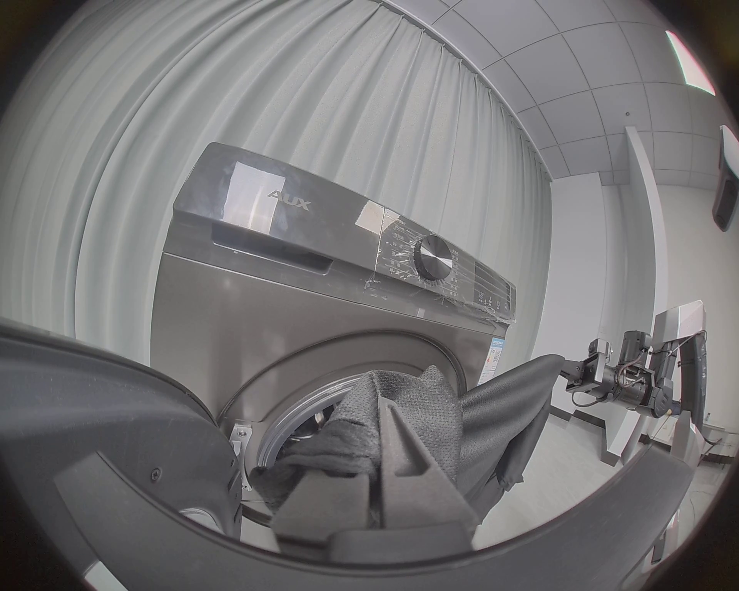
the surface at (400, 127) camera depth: 818 millimeters.
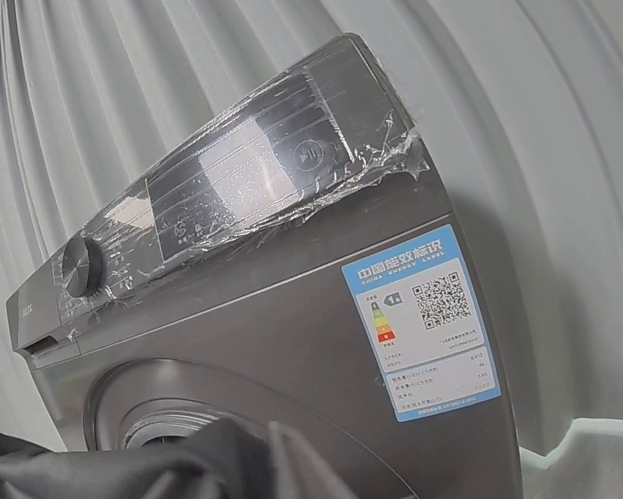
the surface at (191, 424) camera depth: 260 millimeters.
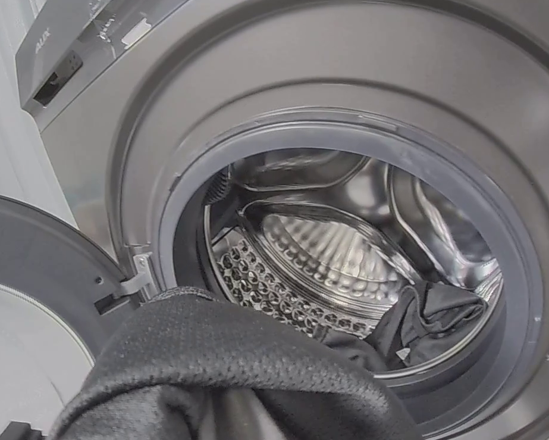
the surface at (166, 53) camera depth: 189 millimeters.
